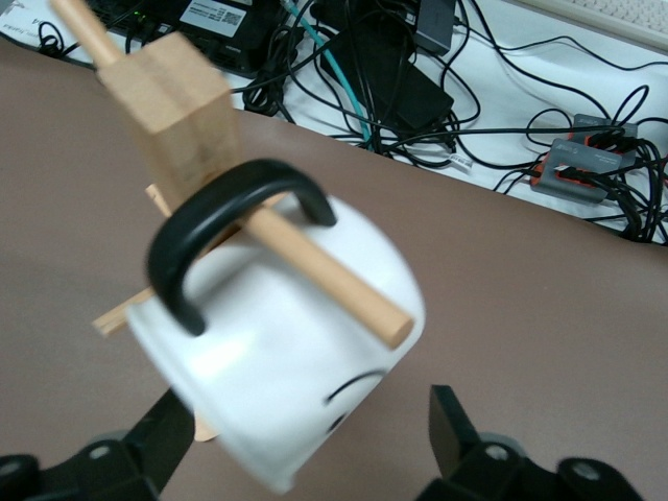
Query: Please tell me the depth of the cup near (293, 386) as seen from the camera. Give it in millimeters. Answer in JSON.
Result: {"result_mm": 127}
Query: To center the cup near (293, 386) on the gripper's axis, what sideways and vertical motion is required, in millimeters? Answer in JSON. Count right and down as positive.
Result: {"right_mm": -3, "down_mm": -24}
